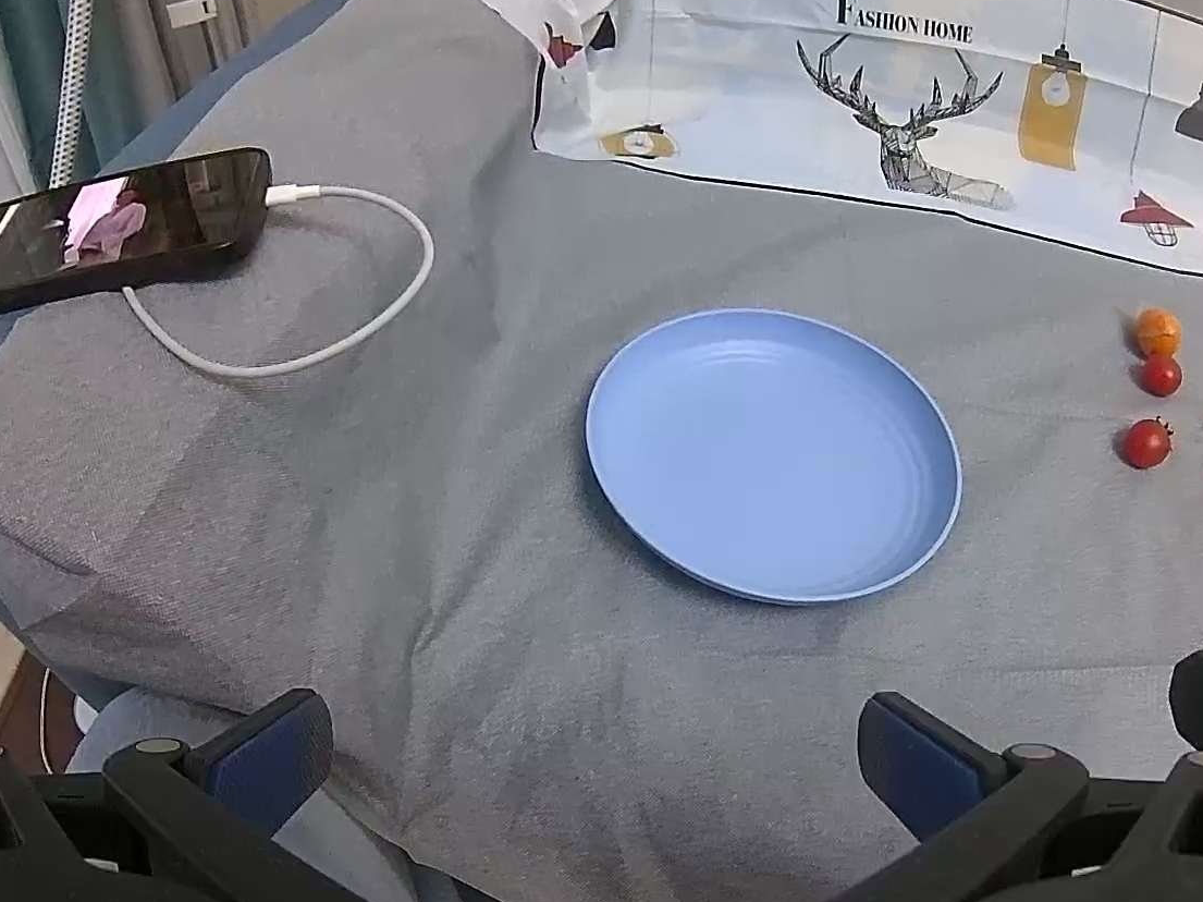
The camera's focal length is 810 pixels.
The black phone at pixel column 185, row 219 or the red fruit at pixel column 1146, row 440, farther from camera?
The red fruit.
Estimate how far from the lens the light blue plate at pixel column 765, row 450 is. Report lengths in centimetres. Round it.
Roughly 42 centimetres.
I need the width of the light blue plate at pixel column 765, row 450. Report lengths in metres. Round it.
Roughly 0.20 metres.
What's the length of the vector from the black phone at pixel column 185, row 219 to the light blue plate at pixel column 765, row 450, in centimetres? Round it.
Roughly 30 centimetres.
